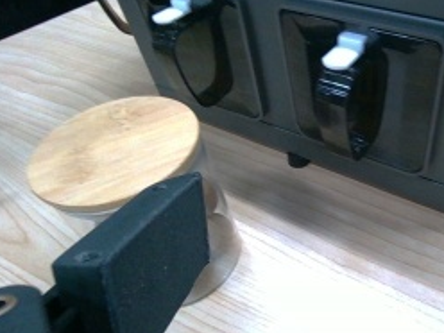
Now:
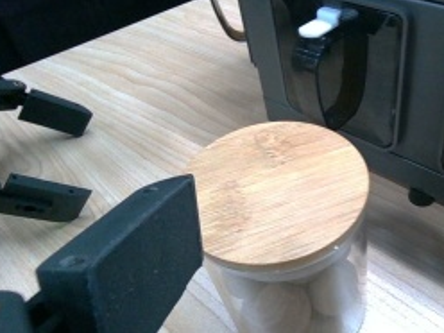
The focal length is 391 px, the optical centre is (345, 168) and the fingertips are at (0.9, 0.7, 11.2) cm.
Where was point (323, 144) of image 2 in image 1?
[165, 111]
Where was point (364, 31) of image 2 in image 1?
[214, 15]
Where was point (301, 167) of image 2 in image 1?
[143, 131]
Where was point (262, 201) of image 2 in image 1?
[104, 159]
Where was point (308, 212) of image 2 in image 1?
[140, 164]
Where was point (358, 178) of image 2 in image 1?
[188, 135]
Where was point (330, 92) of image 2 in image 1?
[203, 72]
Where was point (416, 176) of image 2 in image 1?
[285, 140]
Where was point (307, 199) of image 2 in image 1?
[141, 155]
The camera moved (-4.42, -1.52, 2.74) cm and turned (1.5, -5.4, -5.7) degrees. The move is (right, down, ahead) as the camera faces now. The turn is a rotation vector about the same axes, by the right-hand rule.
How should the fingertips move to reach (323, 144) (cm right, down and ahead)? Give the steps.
Match in image 1: (165, 111)
Lens distortion: small
Corrected for the turn = (165, 111) rotated by (-1.5, 5.4, 5.7) degrees = (214, 108)
Disparity in x = 214 - 323 = -109 px
Pixels from centre = 214 - 345 = -131 px
Depth = (focal length * move right - pixels from centre * move ahead) / disparity = (391 * (-4.42) - (-131) * 2.74) / (-109) = (-1728.22 - (-358.94)) / (-109) = -1369.28 / (-109) = 12.6 cm
Right of the camera = (x - centre x) * depth / focal length = (323 - 345) * 12.6 / 391 = -0.7 cm
Down from the camera = (y - centre y) * depth / focal length = (144 - 168) * 12.6 / 391 = -0.8 cm
Offset = (right, down, depth) - fingertips = (-0.7, -0.8, 12.6) - (0.9, 0.7, 11.2) = (-1.6, -1.5, 1.4) cm
Between the fingers? no
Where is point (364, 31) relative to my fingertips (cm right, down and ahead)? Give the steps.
Match in image 1: (214, 15)
Lens distortion: small
Corrected for the turn = (214, 15) rotated by (-1.5, 5.4, 5.7) degrees = (269, 20)
Disparity in x = 269 - 364 = -95 px
Pixels from centre = 269 - 345 = -76 px
Depth = (focal length * move right - pixels from centre * move ahead) / disparity = (391 * (-4.42) - (-76) * 2.74) / (-95) = (-1728.22 - (-208.24)) / (-95) = -1519.98 / (-95) = 16.0 cm
Right of the camera = (x - centre x) * depth / focal length = (364 - 345) * 16.0 / 391 = 0.8 cm
Down from the camera = (y - centre y) * depth / focal length = (31 - 168) * 16.0 / 391 = -5.6 cm
Offset = (right, down, depth) - fingertips = (0.8, -5.6, 16.0) - (0.9, 0.7, 11.2) = (-0.1, -6.3, 4.8) cm
Between the fingers? no
